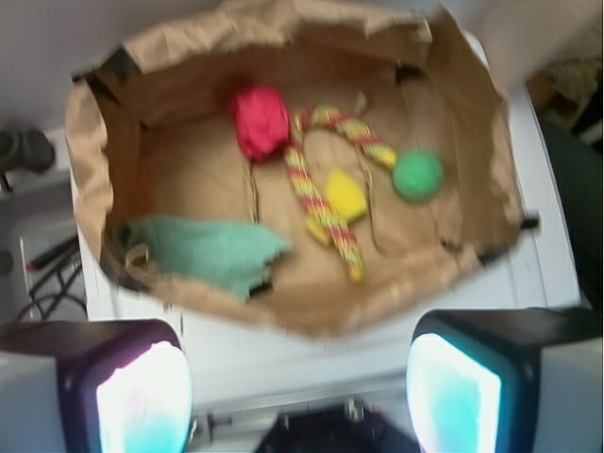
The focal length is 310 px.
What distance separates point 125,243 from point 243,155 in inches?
5.17

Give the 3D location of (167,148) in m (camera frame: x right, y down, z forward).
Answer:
(-0.114, -0.078, 0.294)

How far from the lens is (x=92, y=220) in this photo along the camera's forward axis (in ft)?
0.536

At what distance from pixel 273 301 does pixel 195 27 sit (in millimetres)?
205

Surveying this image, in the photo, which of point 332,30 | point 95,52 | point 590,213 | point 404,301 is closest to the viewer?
point 404,301

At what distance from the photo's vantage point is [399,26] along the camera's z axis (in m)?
0.170

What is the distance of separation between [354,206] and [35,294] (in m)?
0.453

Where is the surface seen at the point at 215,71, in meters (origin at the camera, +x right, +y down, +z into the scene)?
(-0.060, -0.134, 0.257)

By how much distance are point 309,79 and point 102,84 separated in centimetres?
16.9

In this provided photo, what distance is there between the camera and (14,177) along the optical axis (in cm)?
35.1

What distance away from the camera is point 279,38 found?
0.649 ft

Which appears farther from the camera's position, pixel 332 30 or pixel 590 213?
pixel 590 213

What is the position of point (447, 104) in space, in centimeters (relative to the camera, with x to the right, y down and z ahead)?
(13.0, -10.2, 24.5)

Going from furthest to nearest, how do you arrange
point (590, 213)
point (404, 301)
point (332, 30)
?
point (590, 213) > point (332, 30) > point (404, 301)

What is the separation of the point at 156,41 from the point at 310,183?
146mm

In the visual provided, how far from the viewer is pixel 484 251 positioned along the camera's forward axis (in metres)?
0.157

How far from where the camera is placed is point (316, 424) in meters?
0.255

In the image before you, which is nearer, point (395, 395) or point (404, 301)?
point (404, 301)

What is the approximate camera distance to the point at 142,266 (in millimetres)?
164

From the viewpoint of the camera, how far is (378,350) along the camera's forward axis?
0.270 meters

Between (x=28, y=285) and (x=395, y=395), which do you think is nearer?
(x=395, y=395)

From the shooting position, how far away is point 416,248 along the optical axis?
0.269m

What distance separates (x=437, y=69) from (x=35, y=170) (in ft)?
1.381
